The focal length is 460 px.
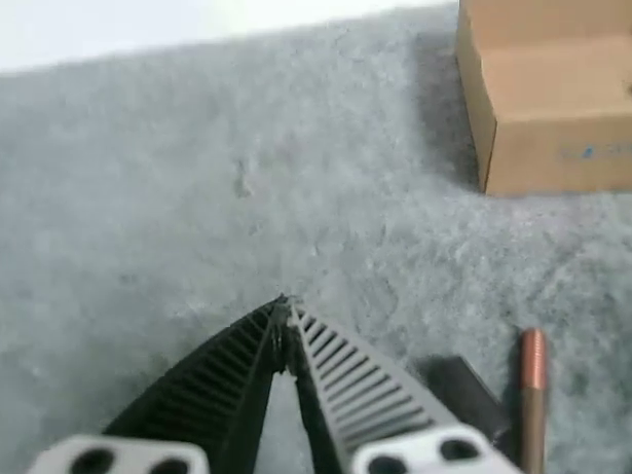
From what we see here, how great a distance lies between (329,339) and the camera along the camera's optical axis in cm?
11.1

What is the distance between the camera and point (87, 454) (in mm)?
72

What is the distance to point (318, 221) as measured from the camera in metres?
0.268

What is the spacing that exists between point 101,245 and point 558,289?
0.257 meters

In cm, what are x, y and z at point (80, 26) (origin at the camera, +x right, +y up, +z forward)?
(-21.9, 19.6, 43.1)

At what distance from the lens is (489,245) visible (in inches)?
9.36

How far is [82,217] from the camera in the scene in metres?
0.308

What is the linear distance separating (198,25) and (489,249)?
0.336 metres

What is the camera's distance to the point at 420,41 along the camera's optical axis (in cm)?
37.0

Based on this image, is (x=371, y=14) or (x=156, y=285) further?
(x=371, y=14)

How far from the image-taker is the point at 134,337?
24.2cm

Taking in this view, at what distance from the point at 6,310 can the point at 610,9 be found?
1.407ft

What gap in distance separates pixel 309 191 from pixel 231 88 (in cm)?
14.3

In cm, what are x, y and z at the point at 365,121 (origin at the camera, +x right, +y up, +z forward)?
(3.4, 7.9, 31.9)

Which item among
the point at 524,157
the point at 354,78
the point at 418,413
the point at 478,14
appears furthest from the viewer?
the point at 354,78

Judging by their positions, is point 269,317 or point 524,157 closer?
point 269,317

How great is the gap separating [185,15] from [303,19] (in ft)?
0.349

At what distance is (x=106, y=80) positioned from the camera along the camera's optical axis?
0.421 meters

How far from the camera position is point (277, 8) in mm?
411

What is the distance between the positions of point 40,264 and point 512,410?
0.898ft

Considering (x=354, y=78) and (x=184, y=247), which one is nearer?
(x=184, y=247)

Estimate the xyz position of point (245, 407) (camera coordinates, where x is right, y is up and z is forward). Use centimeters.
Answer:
(-1.4, -3.4, 9.2)

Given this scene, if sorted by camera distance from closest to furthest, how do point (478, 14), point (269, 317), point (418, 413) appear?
point (418, 413), point (269, 317), point (478, 14)
